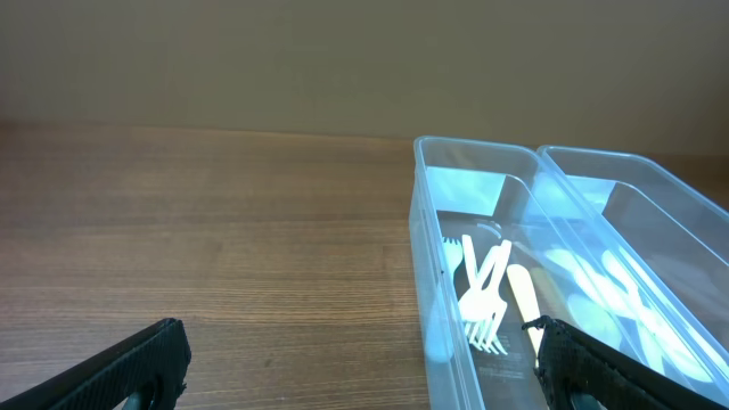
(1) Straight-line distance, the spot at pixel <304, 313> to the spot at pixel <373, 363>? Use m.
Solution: Approximately 0.071 meters.
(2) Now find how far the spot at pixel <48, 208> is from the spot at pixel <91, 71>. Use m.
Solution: My estimate is 0.246 meters.
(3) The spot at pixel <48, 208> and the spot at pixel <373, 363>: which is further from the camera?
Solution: It's the spot at pixel <48, 208>.
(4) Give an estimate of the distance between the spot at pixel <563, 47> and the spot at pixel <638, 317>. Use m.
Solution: Somewhere around 0.460 meters.
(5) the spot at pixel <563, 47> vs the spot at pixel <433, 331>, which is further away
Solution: The spot at pixel <563, 47> sits farther back.
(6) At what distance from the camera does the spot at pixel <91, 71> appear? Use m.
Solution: 0.522 meters.
